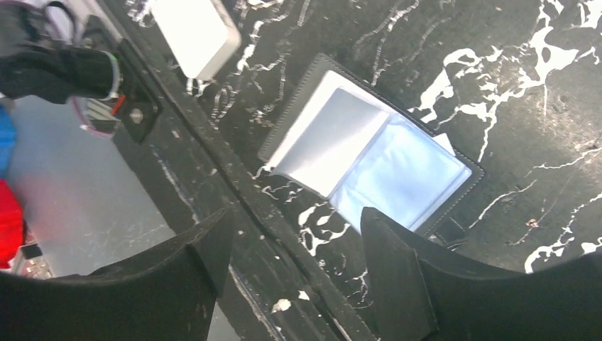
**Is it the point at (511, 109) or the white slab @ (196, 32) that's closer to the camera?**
point at (511, 109)

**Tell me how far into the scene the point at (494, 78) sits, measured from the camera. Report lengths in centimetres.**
21.0

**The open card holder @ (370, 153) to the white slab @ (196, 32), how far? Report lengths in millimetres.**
217

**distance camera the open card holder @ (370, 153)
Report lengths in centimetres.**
24.9

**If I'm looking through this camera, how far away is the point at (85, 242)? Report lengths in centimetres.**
53.3

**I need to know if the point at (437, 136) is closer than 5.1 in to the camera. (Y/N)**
N.

